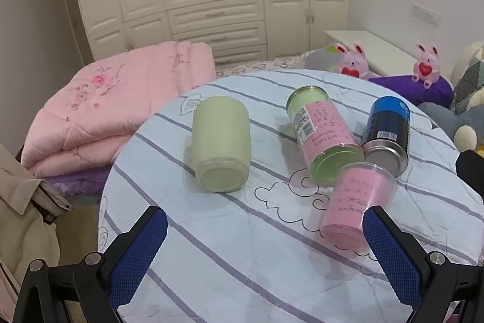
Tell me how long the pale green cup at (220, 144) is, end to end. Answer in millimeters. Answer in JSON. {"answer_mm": 121}
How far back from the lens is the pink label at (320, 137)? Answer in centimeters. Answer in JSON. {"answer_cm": 25.5}
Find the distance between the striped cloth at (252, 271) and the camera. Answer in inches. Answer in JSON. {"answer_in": 7.9}
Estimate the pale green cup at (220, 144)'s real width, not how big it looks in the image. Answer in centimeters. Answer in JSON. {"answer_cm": 7.4}
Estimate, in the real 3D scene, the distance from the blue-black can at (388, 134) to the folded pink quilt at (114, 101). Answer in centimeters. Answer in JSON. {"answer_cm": 94.3}
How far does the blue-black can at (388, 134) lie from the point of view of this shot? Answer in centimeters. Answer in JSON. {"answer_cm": 24.8}
